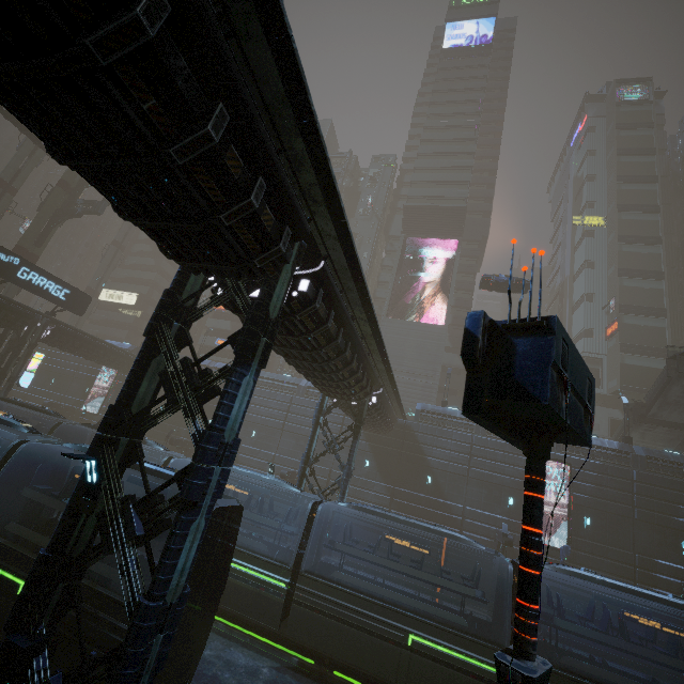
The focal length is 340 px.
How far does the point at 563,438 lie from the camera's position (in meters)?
5.73

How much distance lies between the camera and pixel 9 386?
28.6 meters

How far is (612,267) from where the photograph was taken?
168ft

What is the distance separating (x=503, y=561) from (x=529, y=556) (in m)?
11.7

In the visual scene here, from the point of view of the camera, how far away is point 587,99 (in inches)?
2655

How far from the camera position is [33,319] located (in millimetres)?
29531

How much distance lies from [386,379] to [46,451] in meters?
16.2

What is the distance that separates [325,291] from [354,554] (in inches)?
436

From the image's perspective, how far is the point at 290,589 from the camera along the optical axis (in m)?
14.4

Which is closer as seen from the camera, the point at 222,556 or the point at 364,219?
the point at 222,556

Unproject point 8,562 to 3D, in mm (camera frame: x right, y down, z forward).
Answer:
(-9758, 6448, 9992)

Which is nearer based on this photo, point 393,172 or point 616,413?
point 616,413

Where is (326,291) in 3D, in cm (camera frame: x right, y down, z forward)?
(-47, -153, 1034)

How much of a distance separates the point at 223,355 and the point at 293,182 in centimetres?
4768

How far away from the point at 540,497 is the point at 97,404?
48987 mm

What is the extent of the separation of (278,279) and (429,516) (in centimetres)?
2786

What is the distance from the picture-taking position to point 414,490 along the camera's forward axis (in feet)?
99.3

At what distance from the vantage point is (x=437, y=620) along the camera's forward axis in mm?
14008

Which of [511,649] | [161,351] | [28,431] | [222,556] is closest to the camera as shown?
[511,649]

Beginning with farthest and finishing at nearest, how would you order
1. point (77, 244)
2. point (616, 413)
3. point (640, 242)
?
point (77, 244) → point (640, 242) → point (616, 413)

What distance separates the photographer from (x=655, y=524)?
25.6m

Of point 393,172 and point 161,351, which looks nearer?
point 161,351

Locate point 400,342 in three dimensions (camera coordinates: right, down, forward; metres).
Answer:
(8.08, 0.07, 47.44)
